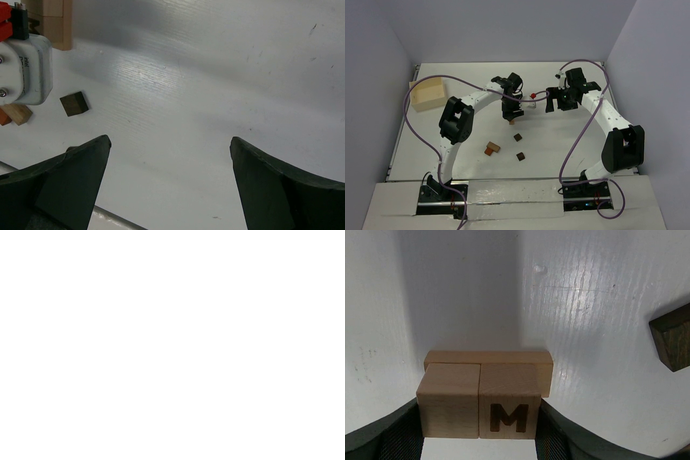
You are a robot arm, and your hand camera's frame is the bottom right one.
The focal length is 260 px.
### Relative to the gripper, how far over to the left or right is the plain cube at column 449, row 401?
1.4 cm left.

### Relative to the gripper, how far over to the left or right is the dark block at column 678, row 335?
10.5 cm right.

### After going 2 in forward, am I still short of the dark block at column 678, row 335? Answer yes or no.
No.

